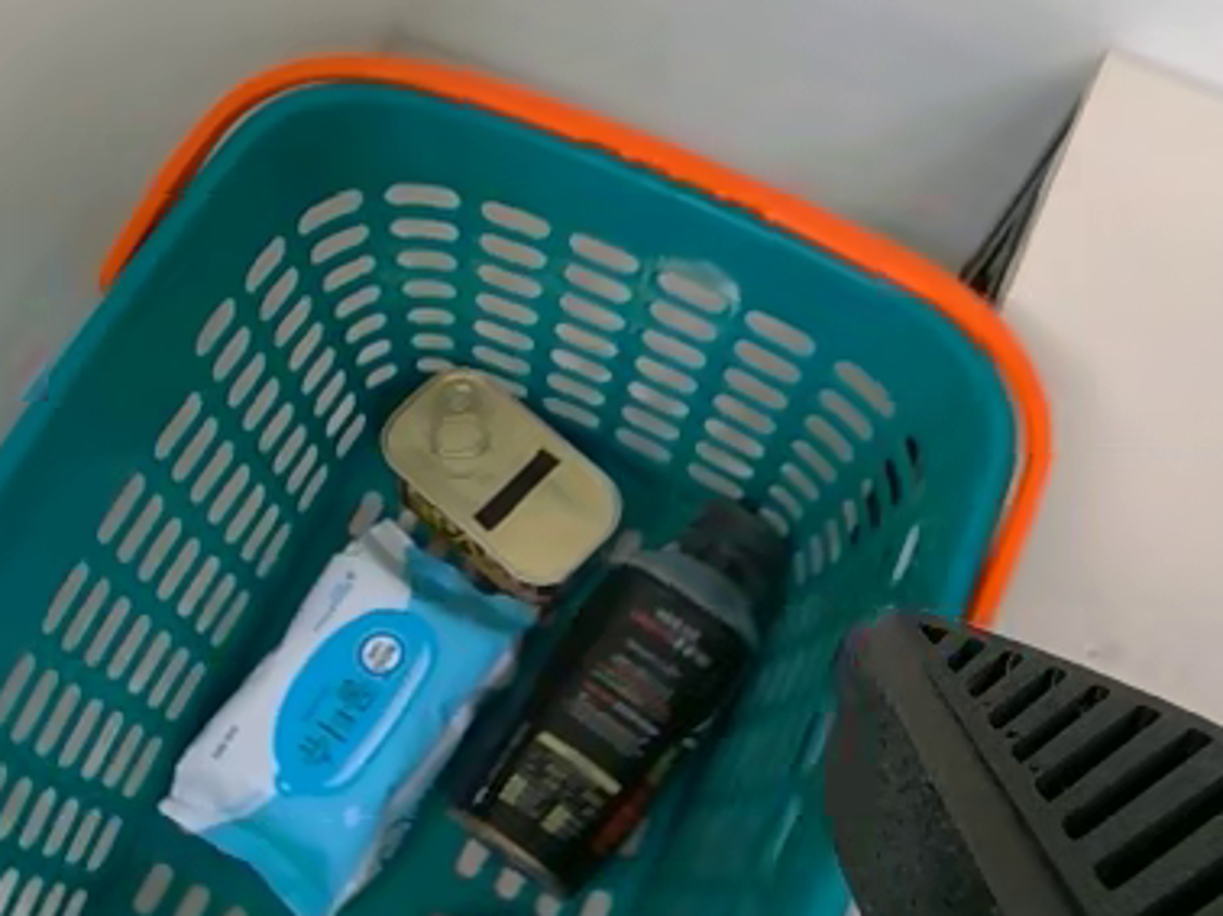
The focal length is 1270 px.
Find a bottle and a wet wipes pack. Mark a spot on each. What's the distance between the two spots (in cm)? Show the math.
Bottle: pixel (651, 655), depth ≈ 47.2 cm
Wet wipes pack: pixel (308, 775), depth ≈ 47.7 cm
Offset across the image ≈ 13.6 cm
Depth offset = 47.7 − 47.2 = 0.5 cm
Distance = √(offset across the image² + depth offset²) = √(13.6² + 0.5²) = 13.6 cm
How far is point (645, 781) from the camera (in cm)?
46.2
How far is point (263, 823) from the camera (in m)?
0.481
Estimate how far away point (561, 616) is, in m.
0.532
